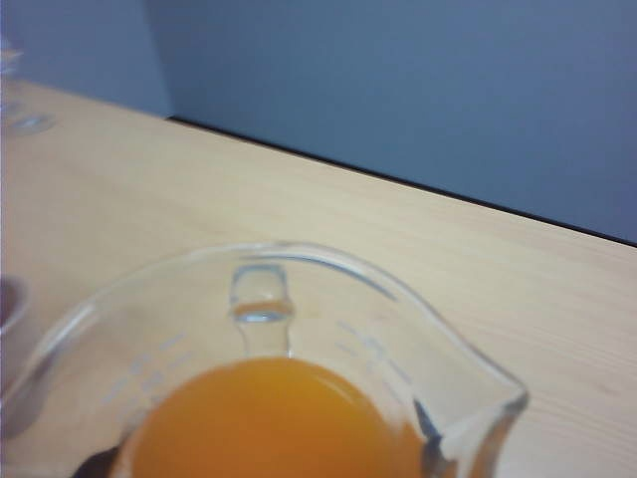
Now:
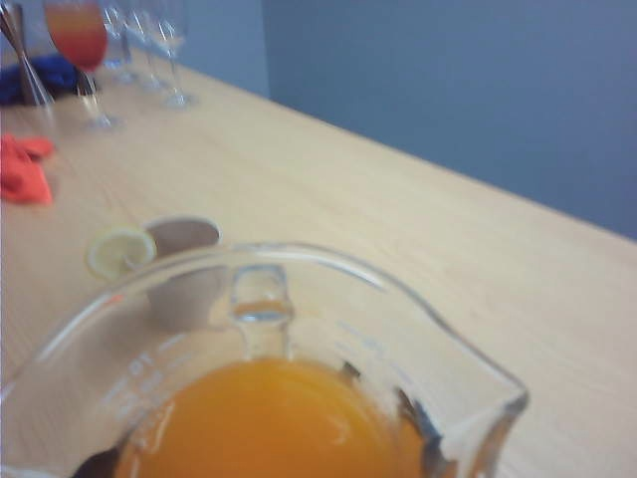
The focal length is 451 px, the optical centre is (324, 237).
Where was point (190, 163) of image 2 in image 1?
[37, 198]
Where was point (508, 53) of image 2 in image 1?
[400, 37]
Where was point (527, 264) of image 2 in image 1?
[430, 263]
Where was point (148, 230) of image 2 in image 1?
out of view
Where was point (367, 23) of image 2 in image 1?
[257, 19]
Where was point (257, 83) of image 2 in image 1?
[153, 93]
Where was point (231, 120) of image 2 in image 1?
[92, 140]
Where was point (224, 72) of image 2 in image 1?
[113, 85]
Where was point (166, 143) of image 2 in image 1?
[9, 177]
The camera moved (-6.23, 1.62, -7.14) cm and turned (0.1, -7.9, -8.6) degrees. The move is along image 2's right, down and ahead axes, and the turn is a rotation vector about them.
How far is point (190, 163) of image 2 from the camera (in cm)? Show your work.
In image 1: (37, 198)
Lens distortion: small
Corrected for the turn = (37, 198) rotated by (-0.1, 7.9, 8.6) degrees = (126, 167)
Disparity in x = 126 - 190 = -64 px
Pixels from centre = 126 - 324 = -198 px
Depth = (focal length · move right - pixels from centre · move ahead) / disparity = (451 · (-6.23) - (-198) · (-7.14)) / (-64) = (-2809.73 - 1413.72) / (-64) = -4223.45 / (-64) = 66.0 cm
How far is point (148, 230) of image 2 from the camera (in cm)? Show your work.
In image 1: out of view, so can't triangulate
Depth ≈ 38.3 cm
